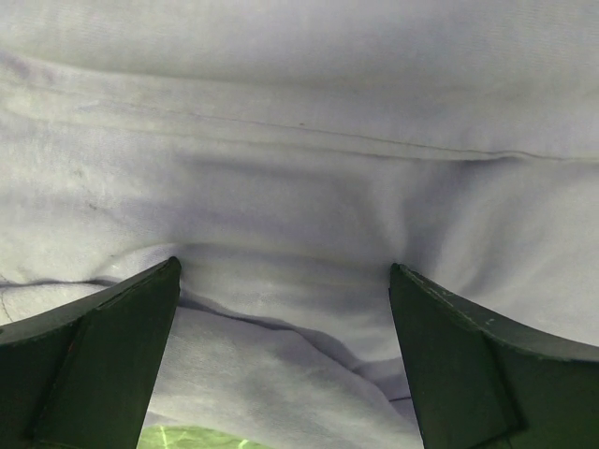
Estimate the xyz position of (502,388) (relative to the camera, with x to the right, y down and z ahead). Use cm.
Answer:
(3.8, 3.0, 6.7)

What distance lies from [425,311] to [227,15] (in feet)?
0.352

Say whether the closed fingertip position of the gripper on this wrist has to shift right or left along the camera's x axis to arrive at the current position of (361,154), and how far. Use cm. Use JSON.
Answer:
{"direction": "right", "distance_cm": 2.8}

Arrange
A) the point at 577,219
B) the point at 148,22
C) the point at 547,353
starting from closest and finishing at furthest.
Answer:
1. the point at 547,353
2. the point at 148,22
3. the point at 577,219

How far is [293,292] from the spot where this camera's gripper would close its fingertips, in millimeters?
14

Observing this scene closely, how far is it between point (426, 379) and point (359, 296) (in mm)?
54

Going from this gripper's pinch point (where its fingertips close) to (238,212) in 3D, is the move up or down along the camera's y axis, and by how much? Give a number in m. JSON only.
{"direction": "up", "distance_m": 0.023}

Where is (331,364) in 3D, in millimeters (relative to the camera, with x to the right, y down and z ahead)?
(15, 61, 162)

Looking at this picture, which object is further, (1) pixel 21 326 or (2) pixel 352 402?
(2) pixel 352 402

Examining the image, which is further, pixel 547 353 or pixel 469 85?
pixel 469 85

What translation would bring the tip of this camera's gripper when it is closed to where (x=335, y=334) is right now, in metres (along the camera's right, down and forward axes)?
(0.023, 0.031, 0.018)

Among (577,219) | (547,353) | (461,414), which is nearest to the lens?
(547,353)

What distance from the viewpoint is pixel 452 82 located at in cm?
11.9

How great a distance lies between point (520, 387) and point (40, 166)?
6.28 inches

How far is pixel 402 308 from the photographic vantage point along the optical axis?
0.428 ft

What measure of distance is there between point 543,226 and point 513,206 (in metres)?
0.016

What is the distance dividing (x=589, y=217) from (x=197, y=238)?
15.2 centimetres

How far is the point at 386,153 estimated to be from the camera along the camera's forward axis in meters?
0.130

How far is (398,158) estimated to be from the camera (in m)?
0.130

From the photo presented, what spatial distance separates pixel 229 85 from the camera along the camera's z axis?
12.0cm

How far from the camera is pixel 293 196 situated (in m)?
0.138

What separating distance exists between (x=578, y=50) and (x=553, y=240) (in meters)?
0.069

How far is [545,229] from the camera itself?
141mm

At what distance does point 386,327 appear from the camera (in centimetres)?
16.5

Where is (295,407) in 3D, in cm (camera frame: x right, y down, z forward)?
(-0.1, 7.6, 15.3)

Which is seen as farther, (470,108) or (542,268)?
(542,268)

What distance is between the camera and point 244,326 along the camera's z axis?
0.527 feet
